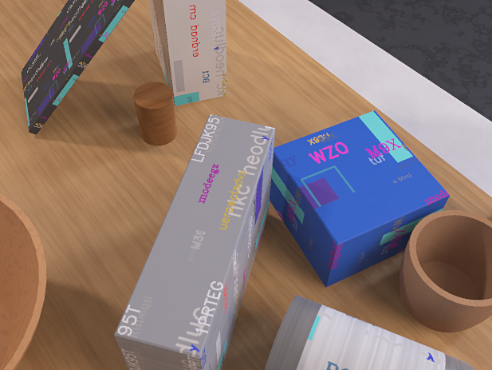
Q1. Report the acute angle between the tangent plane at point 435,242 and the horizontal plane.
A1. 83 deg

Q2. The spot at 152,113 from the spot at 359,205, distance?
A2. 16.3 cm

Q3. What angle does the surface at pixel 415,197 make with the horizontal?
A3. 0 deg

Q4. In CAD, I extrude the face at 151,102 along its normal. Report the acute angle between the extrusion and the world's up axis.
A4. 0 deg

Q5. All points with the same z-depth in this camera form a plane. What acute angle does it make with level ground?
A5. 38 deg

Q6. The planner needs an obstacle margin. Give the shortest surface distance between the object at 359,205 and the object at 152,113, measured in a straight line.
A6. 8.9 cm

